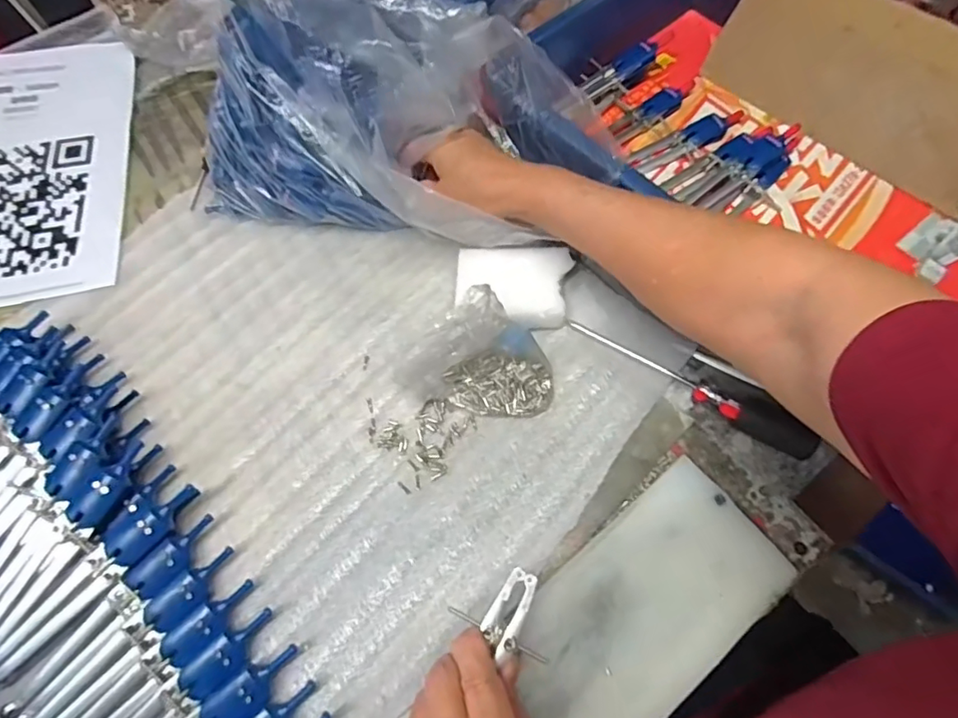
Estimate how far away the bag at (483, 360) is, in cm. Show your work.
Endpoints: (447, 312), (543, 412)
Real size ≈ 9.2 cm
Apparent size = √((543 - 447)² + (412 - 312)²) = 139 px
Focal length ≈ 550 px
Depth = focal length × real size / apparent size = 550 × 9.2 / 139 = 36.4 cm
